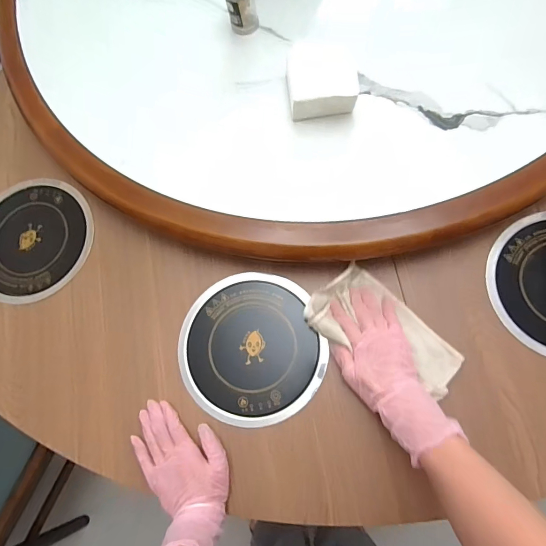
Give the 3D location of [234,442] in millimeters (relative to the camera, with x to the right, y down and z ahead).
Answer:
(-53, 237, 503)

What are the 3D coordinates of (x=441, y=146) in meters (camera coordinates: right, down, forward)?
(0.235, -0.176, 0.499)

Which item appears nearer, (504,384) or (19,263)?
(504,384)

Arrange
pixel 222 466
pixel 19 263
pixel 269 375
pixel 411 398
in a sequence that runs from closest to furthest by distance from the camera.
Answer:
1. pixel 411 398
2. pixel 222 466
3. pixel 269 375
4. pixel 19 263

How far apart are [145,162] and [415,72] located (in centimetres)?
43.0

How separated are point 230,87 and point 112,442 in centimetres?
55.7

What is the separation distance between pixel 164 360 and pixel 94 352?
0.114 metres

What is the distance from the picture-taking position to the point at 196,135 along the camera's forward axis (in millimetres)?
555

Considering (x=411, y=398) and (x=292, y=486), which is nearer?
(x=411, y=398)

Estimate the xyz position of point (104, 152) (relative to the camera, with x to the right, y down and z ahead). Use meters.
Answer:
(-0.253, -0.181, 0.556)

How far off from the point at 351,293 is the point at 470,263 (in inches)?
7.11

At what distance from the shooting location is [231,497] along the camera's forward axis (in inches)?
19.09

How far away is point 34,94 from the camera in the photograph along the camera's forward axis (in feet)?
1.979

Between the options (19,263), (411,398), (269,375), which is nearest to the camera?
(411,398)

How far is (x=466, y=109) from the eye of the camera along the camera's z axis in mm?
509

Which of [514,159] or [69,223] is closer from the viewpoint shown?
[514,159]

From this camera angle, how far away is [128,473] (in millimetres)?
514

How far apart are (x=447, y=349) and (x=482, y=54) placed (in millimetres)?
451

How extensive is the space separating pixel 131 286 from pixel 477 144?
55.4cm

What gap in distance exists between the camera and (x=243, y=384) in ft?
1.719

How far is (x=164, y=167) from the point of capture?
1.798 ft

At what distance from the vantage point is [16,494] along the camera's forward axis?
0.822 meters

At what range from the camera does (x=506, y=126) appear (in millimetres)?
497
